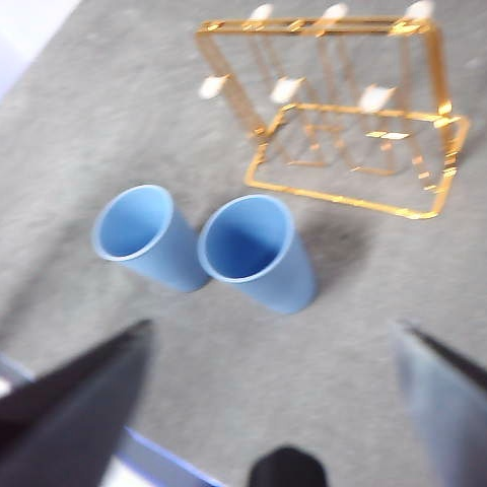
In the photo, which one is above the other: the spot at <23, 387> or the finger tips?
The finger tips.
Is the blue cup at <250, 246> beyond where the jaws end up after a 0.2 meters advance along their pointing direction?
Yep.
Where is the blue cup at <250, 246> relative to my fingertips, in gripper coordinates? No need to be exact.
Left by 3 centimeters, down by 9 centimeters and forward by 30 centimeters.
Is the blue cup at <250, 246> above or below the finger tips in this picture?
Above.
